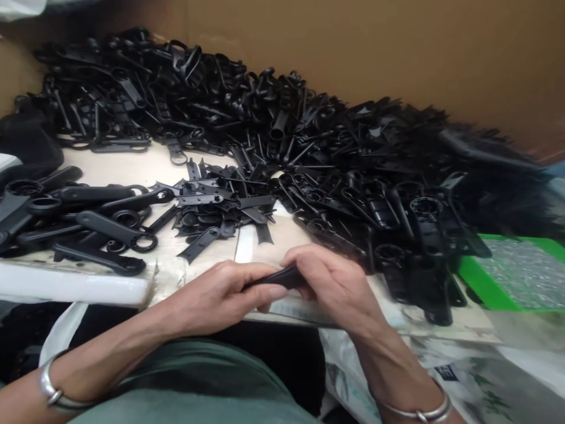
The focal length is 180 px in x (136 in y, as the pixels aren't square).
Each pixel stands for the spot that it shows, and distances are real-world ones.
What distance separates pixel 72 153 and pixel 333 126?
54.4cm

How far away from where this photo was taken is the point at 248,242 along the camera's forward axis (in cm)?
26.6

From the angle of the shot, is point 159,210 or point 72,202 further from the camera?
point 159,210

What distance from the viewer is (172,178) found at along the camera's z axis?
0.290m

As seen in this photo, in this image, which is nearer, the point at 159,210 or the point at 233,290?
the point at 233,290

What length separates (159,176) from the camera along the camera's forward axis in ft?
0.934

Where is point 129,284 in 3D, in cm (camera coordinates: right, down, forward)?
(-15.1, 9.8, 15.3)

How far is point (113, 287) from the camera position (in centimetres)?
14.7

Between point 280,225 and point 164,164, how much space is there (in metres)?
0.268

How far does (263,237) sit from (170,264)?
138 mm

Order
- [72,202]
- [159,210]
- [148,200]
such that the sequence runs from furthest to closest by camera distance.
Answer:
1. [159,210]
2. [148,200]
3. [72,202]

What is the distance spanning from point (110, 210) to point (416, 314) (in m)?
0.437

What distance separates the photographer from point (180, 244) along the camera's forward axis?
0.731 feet

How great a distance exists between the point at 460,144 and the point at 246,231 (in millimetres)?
499

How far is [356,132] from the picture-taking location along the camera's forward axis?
1.572ft

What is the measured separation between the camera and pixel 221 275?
152 mm

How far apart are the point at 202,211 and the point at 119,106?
31.5 cm

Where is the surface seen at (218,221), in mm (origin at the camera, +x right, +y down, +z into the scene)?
(-91, 19, 249)

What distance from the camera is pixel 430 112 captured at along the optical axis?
565 mm

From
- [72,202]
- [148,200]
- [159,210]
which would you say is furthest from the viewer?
[159,210]

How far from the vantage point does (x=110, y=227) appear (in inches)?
6.55

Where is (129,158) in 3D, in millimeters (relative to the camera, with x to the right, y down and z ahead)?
(-285, -136, 287)
